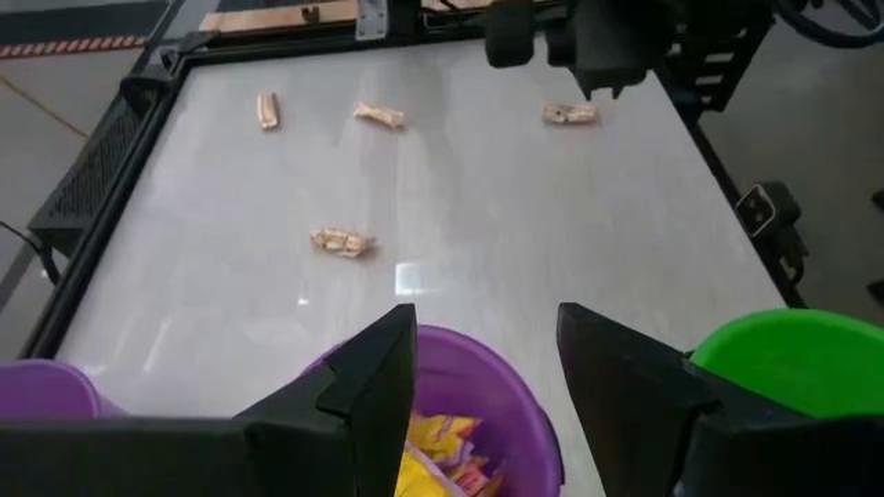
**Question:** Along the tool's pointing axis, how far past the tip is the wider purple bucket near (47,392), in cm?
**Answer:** about 17.8 cm

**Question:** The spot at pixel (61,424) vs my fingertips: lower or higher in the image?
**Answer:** lower

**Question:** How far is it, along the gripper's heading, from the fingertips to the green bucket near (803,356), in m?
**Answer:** about 0.146 m

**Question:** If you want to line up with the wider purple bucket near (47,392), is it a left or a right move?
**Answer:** left

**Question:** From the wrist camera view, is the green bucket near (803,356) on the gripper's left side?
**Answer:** no

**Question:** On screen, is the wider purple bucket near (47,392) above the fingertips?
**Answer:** no

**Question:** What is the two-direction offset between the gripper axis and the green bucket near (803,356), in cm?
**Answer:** 21.6 cm right / 10.2 cm down

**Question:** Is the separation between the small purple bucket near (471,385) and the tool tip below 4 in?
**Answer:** no

